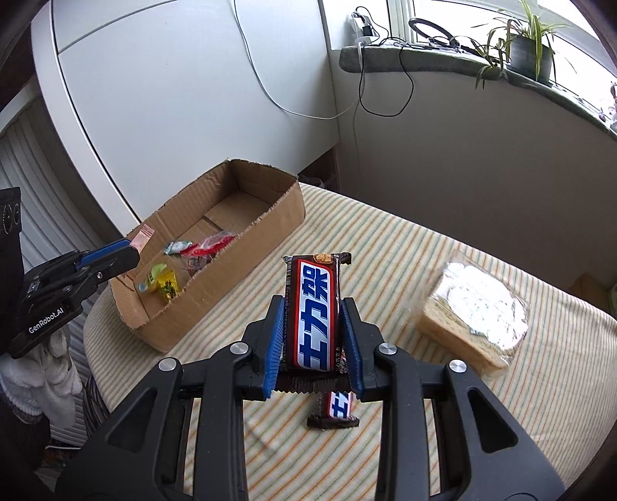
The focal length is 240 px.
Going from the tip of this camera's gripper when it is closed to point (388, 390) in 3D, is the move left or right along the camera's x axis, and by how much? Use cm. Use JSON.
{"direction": "right", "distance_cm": 2.3}

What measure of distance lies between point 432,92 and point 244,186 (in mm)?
487

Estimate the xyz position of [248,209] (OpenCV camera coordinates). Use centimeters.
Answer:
(-9.2, -5.2, 34.9)

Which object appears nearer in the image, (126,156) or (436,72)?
(126,156)

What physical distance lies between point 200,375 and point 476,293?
0.21 metres

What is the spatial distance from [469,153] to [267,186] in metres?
0.50

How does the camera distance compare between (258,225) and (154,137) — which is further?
(154,137)

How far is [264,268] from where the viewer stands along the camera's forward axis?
27.6 cm

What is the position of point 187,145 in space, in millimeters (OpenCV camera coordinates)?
(-223, -178, 365)

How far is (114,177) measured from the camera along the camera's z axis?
10.76 inches

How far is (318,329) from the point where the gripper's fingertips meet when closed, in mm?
28

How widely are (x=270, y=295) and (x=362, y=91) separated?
58.7cm

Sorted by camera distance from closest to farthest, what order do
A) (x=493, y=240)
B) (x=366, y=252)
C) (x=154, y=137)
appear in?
(x=366, y=252), (x=154, y=137), (x=493, y=240)

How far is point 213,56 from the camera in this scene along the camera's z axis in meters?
0.31

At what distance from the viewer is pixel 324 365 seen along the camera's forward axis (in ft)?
0.30

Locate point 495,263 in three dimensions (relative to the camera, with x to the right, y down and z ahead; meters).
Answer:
(0.222, 0.024, 0.221)

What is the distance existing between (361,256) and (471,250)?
0.457 feet

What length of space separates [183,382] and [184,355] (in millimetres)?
192

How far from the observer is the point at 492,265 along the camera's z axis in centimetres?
22.1

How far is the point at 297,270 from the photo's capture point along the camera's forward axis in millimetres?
117

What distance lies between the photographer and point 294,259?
12.2 centimetres

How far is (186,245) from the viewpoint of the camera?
1.033ft

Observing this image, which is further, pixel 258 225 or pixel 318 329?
pixel 258 225

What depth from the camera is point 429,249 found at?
25.4cm

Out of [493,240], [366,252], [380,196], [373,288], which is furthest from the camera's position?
[380,196]

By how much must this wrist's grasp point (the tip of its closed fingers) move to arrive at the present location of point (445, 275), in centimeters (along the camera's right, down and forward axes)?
(12.0, -0.8, 5.9)

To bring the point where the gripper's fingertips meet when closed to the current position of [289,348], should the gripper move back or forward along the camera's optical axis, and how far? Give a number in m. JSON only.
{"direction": "back", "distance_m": 0.033}
